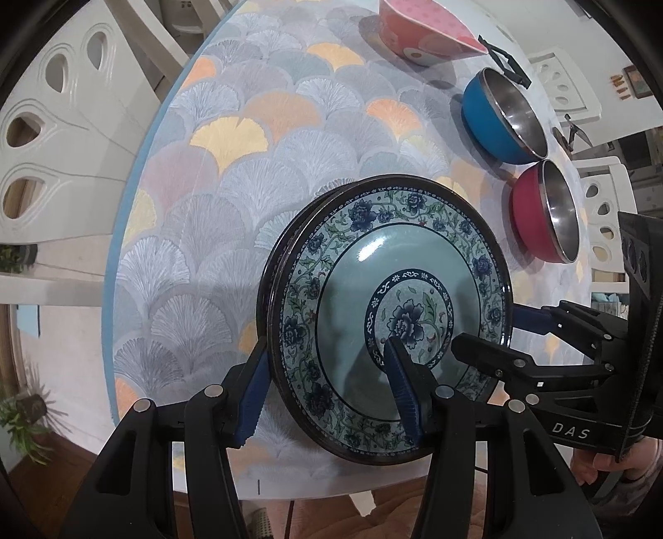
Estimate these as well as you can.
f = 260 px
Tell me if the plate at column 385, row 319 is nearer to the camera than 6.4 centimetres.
no

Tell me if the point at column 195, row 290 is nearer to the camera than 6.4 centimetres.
no

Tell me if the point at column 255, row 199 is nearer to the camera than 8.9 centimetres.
no

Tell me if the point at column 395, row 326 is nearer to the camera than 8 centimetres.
no

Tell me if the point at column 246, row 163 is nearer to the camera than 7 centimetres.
no

